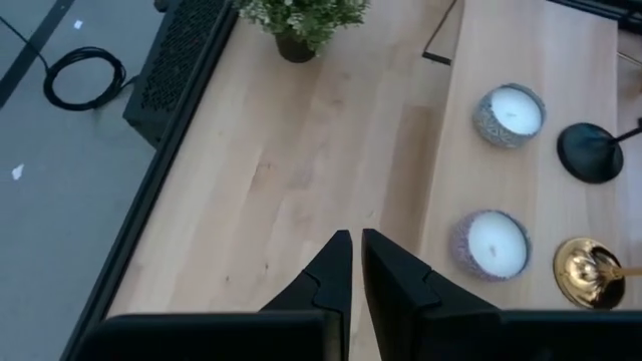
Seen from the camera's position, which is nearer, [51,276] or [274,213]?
[274,213]

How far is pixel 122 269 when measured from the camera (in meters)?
0.399

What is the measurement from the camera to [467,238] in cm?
27.5

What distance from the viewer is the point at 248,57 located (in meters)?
0.517

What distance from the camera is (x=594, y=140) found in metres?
0.333

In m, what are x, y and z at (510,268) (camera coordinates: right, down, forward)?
(0.158, 0.071, 0.272)

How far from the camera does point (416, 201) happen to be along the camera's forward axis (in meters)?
0.472

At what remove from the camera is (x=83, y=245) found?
46.72 inches

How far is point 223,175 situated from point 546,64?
0.431 m

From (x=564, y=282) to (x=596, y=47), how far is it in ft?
0.977

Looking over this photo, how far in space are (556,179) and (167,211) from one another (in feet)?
1.520

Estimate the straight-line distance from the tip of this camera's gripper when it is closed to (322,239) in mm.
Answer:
337

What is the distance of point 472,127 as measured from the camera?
34.4 centimetres

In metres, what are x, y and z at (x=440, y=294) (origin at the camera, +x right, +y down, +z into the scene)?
(0.023, 0.021, 0.063)

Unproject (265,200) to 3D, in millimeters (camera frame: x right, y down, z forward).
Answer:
(-81, 23, 450)

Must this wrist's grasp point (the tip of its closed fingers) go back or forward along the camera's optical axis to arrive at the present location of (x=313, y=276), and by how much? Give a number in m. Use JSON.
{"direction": "back", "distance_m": 0.038}

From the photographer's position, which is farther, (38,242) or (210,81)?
(38,242)

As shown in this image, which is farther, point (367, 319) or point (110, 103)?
point (110, 103)

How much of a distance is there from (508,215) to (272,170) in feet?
0.983

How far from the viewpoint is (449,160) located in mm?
329

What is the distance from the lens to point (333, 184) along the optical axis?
1.532 ft

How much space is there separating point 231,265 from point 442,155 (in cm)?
29.0

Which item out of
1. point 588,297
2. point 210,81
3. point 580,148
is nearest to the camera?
point 588,297

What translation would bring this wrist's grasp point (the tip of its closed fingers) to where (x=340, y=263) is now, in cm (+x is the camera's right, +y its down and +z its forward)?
(-0.6, 0.0, -3.1)

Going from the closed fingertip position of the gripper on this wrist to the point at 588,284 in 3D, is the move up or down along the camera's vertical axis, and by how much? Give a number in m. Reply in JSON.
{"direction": "down", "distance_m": 0.072}

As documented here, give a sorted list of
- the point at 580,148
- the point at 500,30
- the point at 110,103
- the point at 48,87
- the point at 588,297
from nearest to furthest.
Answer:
the point at 588,297 → the point at 580,148 → the point at 500,30 → the point at 48,87 → the point at 110,103

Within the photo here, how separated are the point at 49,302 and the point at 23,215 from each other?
1.143 ft
